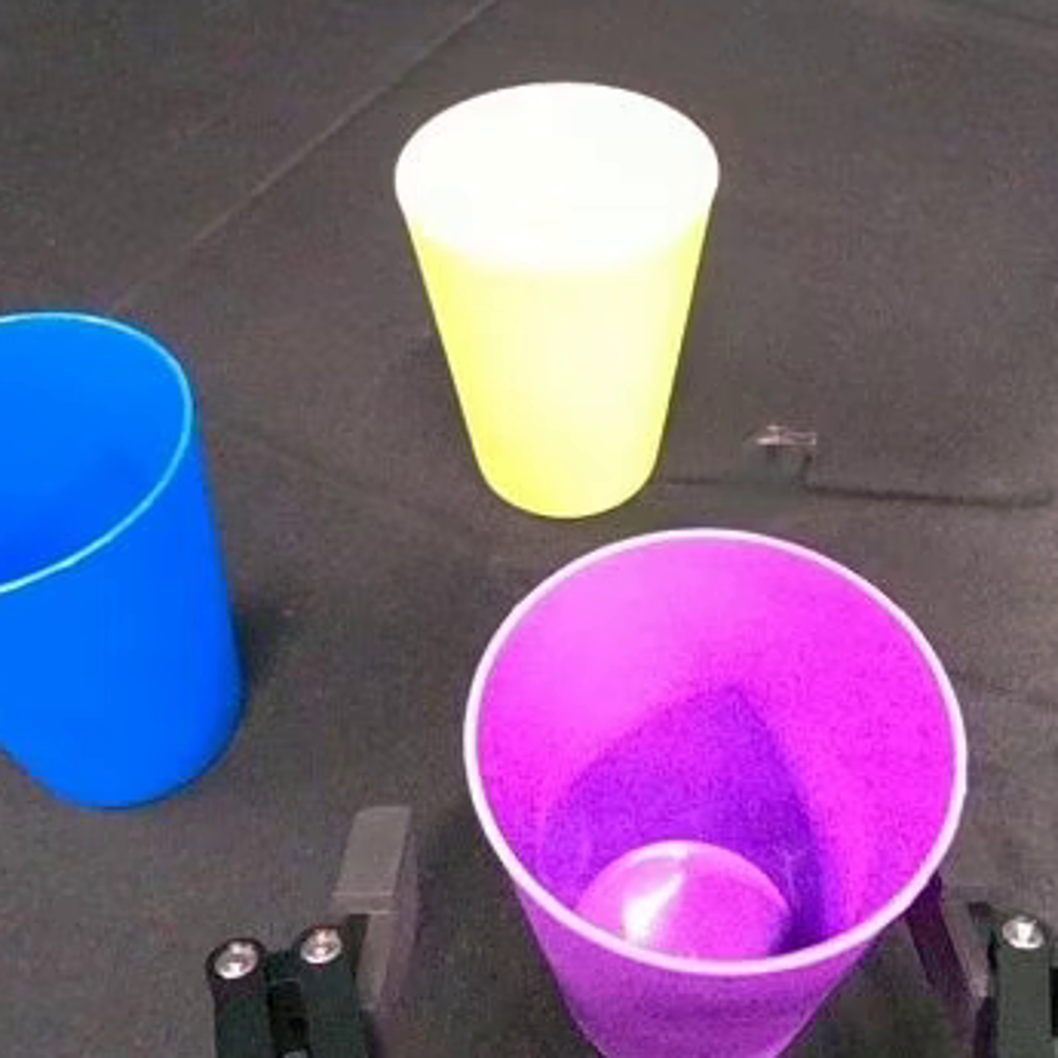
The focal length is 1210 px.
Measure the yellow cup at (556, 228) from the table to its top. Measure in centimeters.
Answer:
8.4 cm.
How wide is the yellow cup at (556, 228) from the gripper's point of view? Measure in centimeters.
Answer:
5.5 cm.
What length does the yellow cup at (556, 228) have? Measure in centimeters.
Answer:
9.2 cm.
